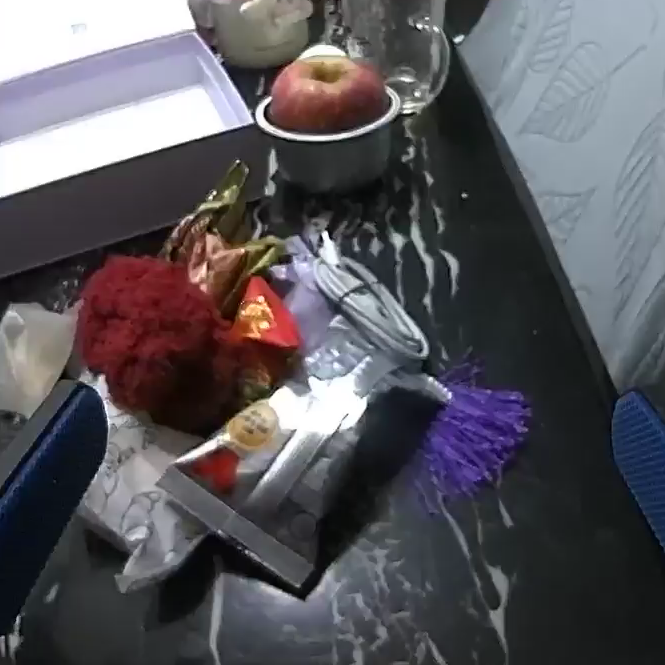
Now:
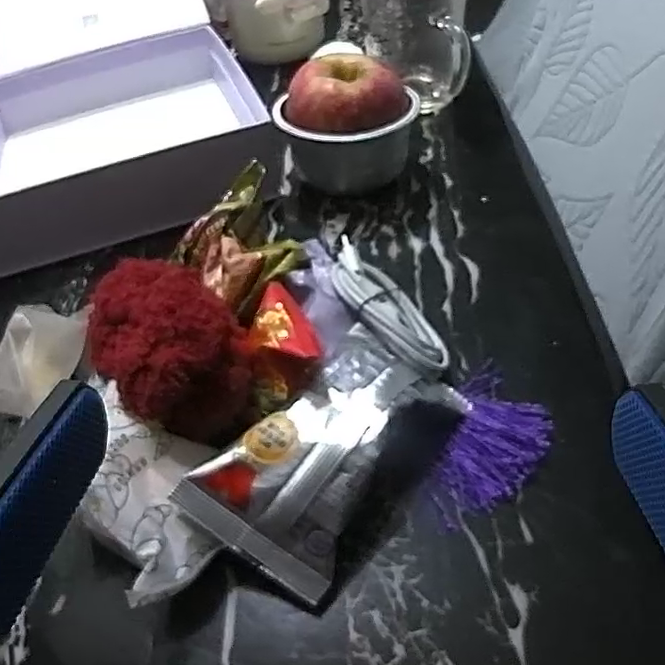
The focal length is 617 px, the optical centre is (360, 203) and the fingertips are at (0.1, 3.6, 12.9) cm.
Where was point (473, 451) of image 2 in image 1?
[453, 438]
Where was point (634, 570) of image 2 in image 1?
[618, 552]
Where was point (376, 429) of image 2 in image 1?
[355, 415]
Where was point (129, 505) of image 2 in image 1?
[119, 492]
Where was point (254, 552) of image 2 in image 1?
[240, 537]
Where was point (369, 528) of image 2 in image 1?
[353, 513]
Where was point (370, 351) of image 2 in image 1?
[350, 341]
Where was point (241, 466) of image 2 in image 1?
[225, 452]
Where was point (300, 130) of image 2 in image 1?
[282, 131]
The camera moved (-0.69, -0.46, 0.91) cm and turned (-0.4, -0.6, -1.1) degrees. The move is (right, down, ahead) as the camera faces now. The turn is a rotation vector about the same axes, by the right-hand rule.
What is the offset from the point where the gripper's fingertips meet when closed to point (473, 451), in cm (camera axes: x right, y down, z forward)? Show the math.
Match in image 1: (453, 438)
Lens distortion: too large to triangulate
Estimated depth ≈ 25.1 cm
Right of the camera ≈ 4.9 cm
Down from the camera ≈ 10.8 cm
From the fingertips = (right, down, depth) - fingertips = (4.9, 10.8, 25.1) - (0.1, 3.6, 12.9) = (4.8, 7.2, 12.2) cm
Between the fingers? no
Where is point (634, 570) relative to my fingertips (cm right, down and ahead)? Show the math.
Match in image 1: (618, 552)
Lens distortion: too large to triangulate
Estimated depth ≈ 19.8 cm
Right of the camera ≈ 11.0 cm
Down from the camera ≈ 14.8 cm
From the fingertips = (right, down, depth) - fingertips = (11.0, 14.8, 19.8) - (0.1, 3.6, 12.9) = (10.9, 11.2, 6.9) cm
Between the fingers? no
